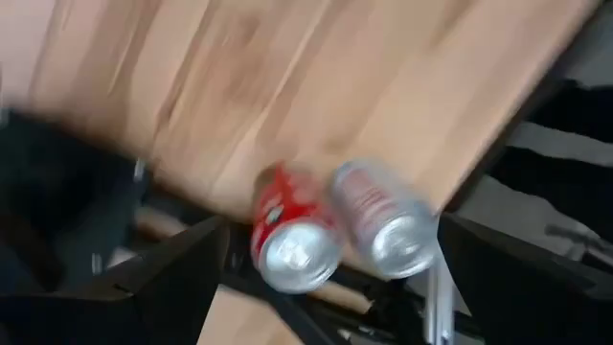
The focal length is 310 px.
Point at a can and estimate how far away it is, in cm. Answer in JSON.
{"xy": [297, 238], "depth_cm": 20.6}
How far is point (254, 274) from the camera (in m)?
0.273
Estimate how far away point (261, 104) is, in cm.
29.0
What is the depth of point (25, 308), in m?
0.038
